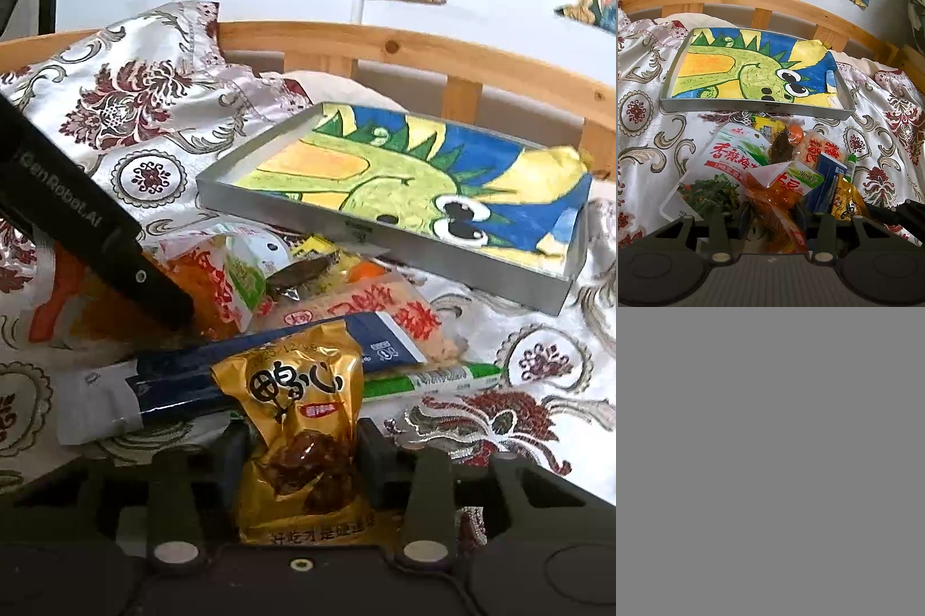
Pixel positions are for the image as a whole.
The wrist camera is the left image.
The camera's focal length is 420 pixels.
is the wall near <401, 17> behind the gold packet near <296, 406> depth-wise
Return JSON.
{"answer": true}
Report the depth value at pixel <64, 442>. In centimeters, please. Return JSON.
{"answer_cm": 15.2}
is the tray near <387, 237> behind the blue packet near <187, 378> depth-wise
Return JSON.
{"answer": true}
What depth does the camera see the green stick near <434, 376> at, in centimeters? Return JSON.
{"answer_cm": 19.8}
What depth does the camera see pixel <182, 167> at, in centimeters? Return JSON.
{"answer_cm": 42.1}
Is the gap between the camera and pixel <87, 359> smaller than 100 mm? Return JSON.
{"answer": false}
